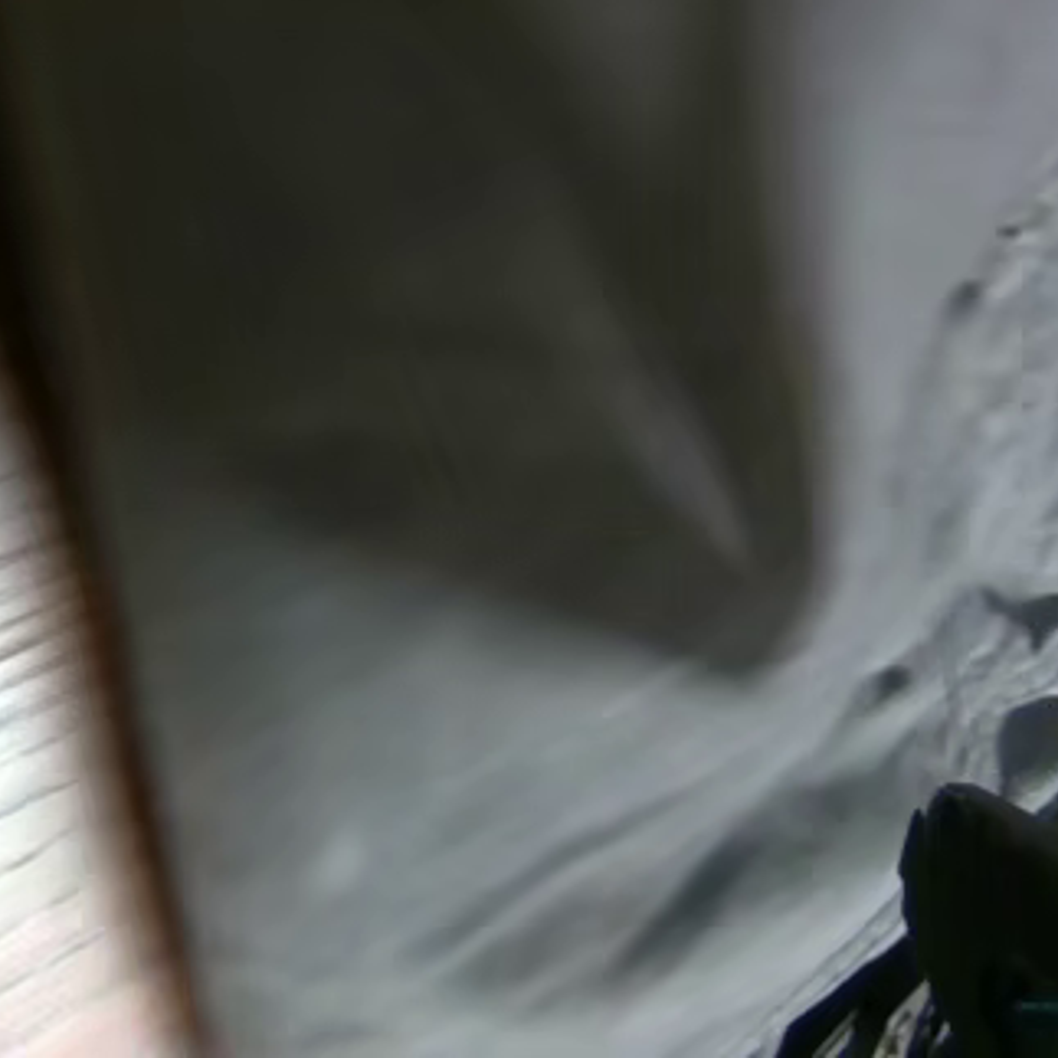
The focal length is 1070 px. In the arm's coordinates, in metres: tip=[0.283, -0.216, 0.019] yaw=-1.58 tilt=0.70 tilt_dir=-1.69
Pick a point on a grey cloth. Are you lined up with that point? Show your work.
Grey cloth: at (381, 155)
Where the gripper would land if lowered straight down: (227, 688)
Gap right in the image: about 0.019 m
Gap up in the image: about 0.053 m
Image right, in the arm's axes = (cos(yaw), sin(yaw)) = (cos(-1.58), sin(-1.58)) = (-0.009, -1.000)
Image up, in the arm's axes = (-sin(yaw), cos(yaw)) = (1.000, -0.009)
Move = gap right * image right + gap up * image up = 0.019 * (-0.009, -1.000) + 0.053 * (1.000, -0.009) = (0.053, -0.019) m
New position = tip + move = (0.283, -0.216) + (0.053, -0.019) = (0.336, -0.235) m
Distance to move = sqrt(0.053^2 + (-0.019)^2) = 0.056 m
Lined up (within 0.02 m)? 0.056 >= 0.02, so no
